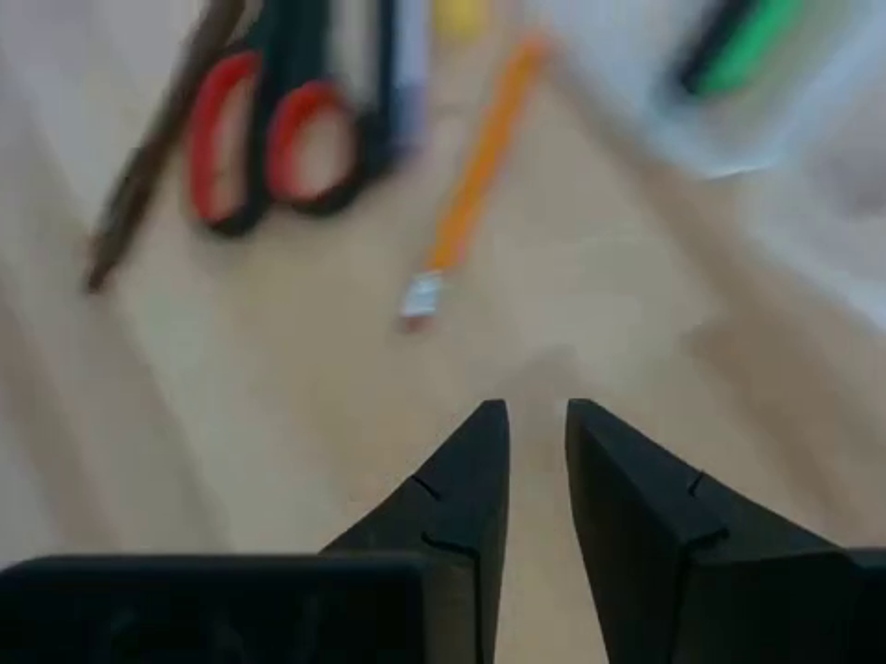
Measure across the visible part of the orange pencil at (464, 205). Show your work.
Real span ≈ 10.3 cm
Endpoints: (411, 327), (541, 34)
Span in the image = √((541 − 411)² + (327 − 34)²) = 321 px
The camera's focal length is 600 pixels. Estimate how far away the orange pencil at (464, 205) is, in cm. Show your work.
Depth = focal length × real span ÷ span in the image = 600 × 10.3 ÷ 321 = 19.3 cm
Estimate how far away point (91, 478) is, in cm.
22.3
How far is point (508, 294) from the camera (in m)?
0.186
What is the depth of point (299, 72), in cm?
20.9
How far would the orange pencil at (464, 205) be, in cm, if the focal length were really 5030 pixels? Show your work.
Depth = focal length × real span ÷ span in the image = 5030 × 10.3 ÷ 321 = 161.4 cm
